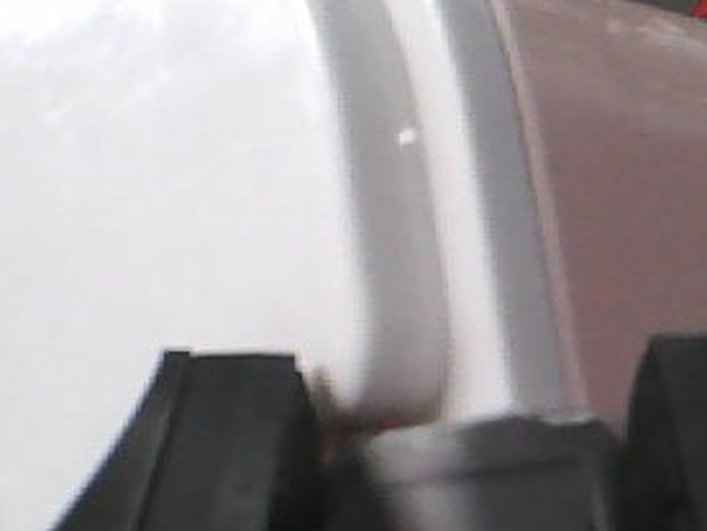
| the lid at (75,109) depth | 16.8 cm. |
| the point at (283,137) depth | 14.3 cm. |
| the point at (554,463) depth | 11.0 cm. |
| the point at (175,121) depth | 15.4 cm. |
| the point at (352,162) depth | 13.9 cm. |
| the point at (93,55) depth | 16.9 cm. |
